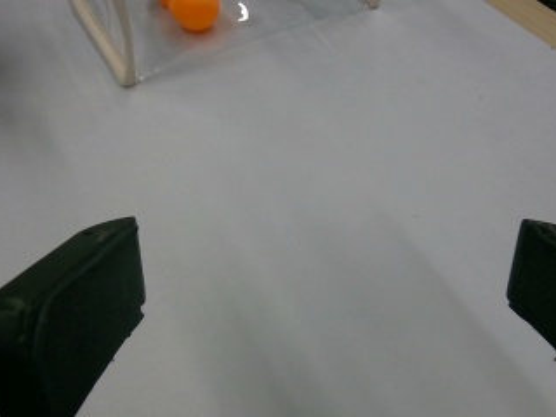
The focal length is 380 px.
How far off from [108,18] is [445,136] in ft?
0.939

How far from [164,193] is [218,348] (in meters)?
0.098

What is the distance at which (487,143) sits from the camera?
0.264 meters

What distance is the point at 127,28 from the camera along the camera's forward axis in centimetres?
24.3

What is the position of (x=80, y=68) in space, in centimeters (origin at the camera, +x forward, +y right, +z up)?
(28.7, -14.7, 10.5)

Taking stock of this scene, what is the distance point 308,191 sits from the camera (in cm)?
23.6

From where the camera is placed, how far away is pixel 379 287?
204mm

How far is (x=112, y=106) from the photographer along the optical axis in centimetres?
26.7

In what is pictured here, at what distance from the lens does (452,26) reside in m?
0.336

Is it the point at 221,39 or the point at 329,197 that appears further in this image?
the point at 221,39

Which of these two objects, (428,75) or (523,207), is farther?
(428,75)

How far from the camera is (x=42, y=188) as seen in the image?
0.753 ft

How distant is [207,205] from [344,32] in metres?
0.206

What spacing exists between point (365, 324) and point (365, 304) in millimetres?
10

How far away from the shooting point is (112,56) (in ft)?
0.937

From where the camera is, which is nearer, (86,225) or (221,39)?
(86,225)

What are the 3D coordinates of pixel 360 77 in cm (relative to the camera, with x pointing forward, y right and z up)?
(29.5, 6.5, 10.4)

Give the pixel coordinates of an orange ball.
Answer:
[195, 14]
